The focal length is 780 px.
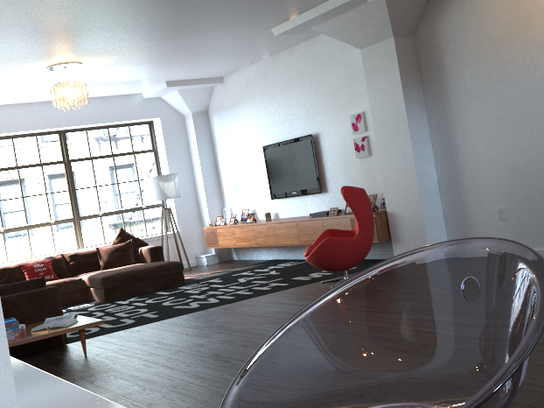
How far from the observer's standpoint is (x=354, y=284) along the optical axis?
4.41ft

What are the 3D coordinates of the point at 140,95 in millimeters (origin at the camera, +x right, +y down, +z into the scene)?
(-2180, -1791, 12835)

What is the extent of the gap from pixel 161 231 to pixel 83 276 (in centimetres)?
219

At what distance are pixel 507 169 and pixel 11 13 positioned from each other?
16.3 feet

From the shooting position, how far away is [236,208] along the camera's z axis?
12784 millimetres

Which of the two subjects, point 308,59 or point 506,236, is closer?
point 506,236

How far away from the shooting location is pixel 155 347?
6352 millimetres

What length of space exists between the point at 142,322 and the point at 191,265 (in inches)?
211

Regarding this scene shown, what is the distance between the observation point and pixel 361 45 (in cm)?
896

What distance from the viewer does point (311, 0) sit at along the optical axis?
26.6ft

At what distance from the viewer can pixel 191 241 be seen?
43.2ft

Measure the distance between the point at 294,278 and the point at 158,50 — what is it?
322cm

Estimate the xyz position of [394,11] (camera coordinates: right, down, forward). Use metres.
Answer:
(1.31, -2.06, 8.25)

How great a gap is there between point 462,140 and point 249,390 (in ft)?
24.5

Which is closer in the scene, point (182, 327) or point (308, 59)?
point (182, 327)

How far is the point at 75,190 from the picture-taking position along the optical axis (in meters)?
12.5

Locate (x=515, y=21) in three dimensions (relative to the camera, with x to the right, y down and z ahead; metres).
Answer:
(2.37, -1.77, 7.48)

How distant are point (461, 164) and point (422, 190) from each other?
0.52 m

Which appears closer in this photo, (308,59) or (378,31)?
(378,31)

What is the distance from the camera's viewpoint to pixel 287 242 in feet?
35.3

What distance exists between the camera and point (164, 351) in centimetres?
610

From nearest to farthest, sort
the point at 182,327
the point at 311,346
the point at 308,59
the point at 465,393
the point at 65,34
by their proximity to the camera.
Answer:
the point at 465,393 → the point at 311,346 → the point at 182,327 → the point at 65,34 → the point at 308,59

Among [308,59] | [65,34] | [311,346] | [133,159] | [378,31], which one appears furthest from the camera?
[133,159]
